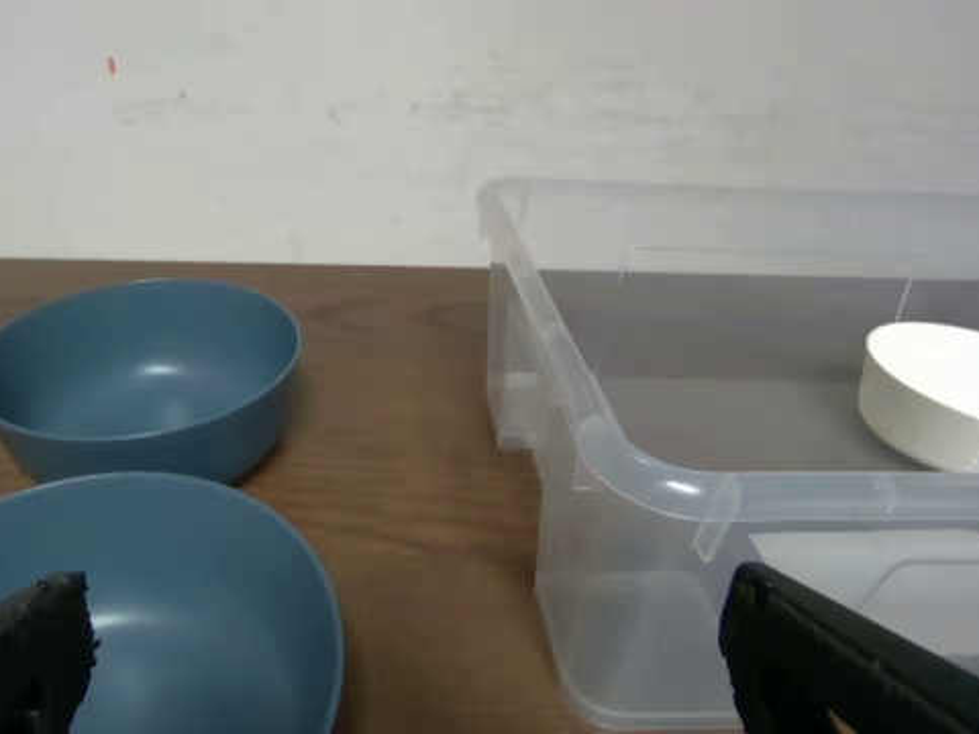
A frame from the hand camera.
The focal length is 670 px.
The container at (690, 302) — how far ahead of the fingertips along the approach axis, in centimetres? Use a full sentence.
The approach-axis offset between the TCP and the container at (690, 302) is 32.5cm.
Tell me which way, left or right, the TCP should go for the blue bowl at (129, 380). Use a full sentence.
Aligning the TCP with the blue bowl at (129, 380) requires a shift to the left.
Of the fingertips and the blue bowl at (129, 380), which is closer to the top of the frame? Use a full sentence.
The blue bowl at (129, 380) is nearer the top of the frame than the fingertips.
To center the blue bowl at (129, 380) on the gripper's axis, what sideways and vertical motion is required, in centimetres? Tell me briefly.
Shift 16.2cm left and 11.3cm down.
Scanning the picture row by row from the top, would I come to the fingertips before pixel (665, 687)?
Yes.
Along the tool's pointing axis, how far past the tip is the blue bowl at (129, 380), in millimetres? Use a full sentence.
Measured along the approach axis, the fingertips are short of the blue bowl at (129, 380) by 290mm.
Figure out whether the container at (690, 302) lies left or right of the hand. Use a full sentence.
The lateral correction needed for the container at (690, 302) is to the right.
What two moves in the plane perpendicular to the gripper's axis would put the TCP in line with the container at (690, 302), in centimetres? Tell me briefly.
Shift 18.9cm right and 7.5cm down.
